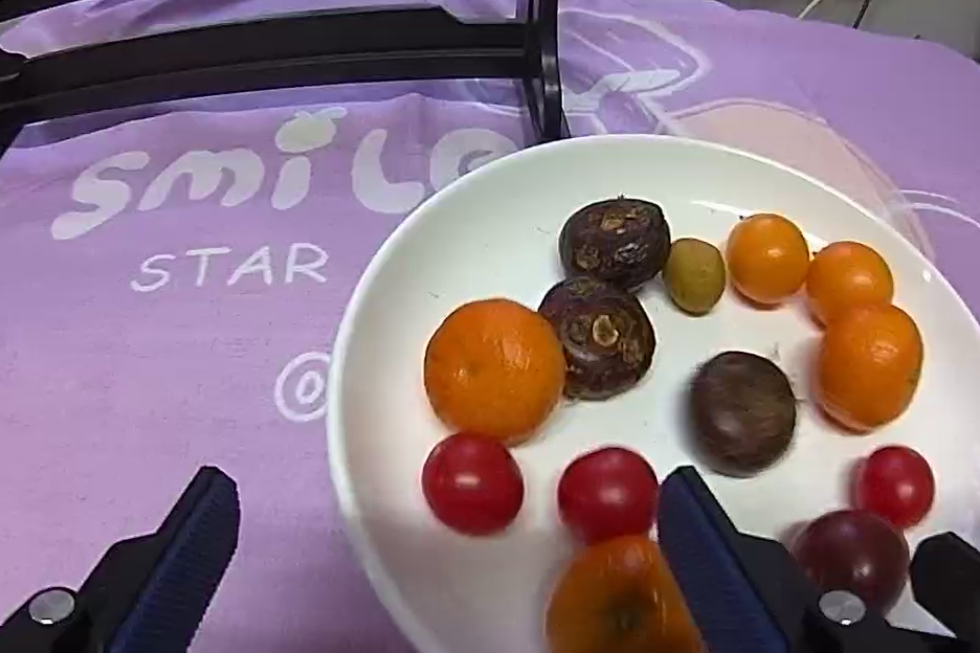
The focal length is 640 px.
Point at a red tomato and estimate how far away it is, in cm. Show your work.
Pixel: (469, 479)
Opposite edges: (422, 484), (522, 484)
Apparent span = 522 - 422 = 100 px
Real span ≈ 2.8 cm
Depth = focal length · real span / apparent span = 640 · 2.8 / 100 = 17.9 cm
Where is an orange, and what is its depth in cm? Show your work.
Pixel: (493, 370)
Opposite edges: (426, 350), (562, 385)
Apparent span = √((562 - 426)² + (385 - 350)²) = 140 px
Real span ≈ 4.2 cm
Depth = focal length · real span / apparent span = 640 · 4.2 / 140 = 19.2 cm
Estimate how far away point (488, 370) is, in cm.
18.6
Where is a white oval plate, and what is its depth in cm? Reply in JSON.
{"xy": [469, 602], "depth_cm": 16.6}
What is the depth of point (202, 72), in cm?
31.2
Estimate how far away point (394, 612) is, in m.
0.146
